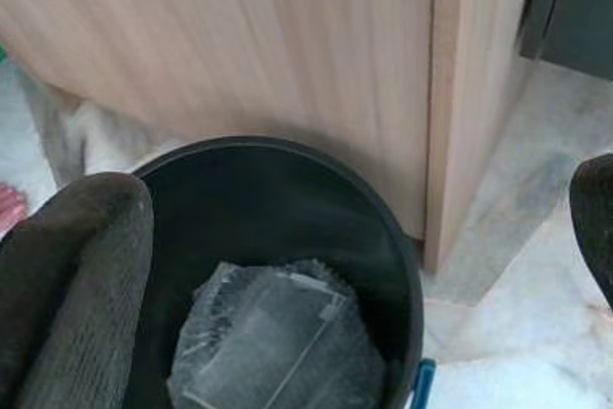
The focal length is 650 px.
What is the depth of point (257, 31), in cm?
47.5
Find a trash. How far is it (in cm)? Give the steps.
Location: (262, 364)
Opposite edges: (174, 408), (364, 327)
Size in pixels = sqrt((364 - 174)**2 + (408 - 327)**2) = 207 px
Real size ~ 19.0 cm
Distance from the camera = focal length * real size / size in pixels = 650 * 19.0 / 207 = 59.7 cm
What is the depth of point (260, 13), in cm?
45.2
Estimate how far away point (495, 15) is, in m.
0.44
